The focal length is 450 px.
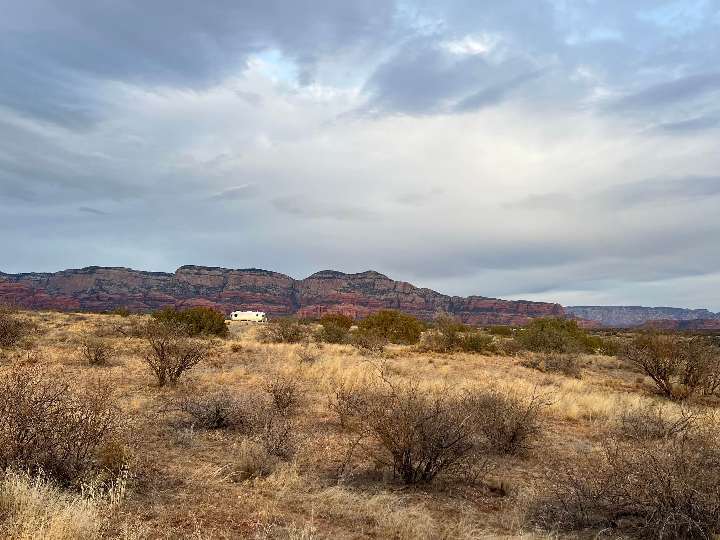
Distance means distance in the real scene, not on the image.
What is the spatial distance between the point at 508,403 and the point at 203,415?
574 centimetres

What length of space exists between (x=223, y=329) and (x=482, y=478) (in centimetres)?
2688

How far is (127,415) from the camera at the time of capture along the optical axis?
343 inches

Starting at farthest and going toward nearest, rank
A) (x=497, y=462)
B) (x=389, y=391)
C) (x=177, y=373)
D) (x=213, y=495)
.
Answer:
(x=177, y=373)
(x=389, y=391)
(x=497, y=462)
(x=213, y=495)

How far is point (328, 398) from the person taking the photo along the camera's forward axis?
1050cm

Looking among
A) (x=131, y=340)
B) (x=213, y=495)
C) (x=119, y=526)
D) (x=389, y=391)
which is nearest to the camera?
(x=119, y=526)

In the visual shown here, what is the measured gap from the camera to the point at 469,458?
6.32 m

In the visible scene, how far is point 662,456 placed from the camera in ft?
17.9

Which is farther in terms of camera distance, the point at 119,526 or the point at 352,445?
the point at 352,445

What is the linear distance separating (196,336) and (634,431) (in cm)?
2422

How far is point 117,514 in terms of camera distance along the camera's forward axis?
4.46m

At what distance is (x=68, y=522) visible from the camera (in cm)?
396

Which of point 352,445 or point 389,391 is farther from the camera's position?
point 389,391

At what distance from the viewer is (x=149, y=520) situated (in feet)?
14.4

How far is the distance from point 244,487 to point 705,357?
15.0 m

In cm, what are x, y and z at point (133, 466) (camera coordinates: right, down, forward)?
(-277, 243, 576)

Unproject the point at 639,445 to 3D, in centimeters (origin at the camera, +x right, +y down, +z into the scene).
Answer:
(381, 241, 588)

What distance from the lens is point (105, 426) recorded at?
18.4ft

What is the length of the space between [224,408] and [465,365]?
14.4 m

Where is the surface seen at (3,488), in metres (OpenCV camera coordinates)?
(-3.43, 2.13, 4.62)

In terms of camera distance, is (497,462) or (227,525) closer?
(227,525)

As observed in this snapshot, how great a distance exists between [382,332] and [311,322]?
13.1 m

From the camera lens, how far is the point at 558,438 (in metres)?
8.66
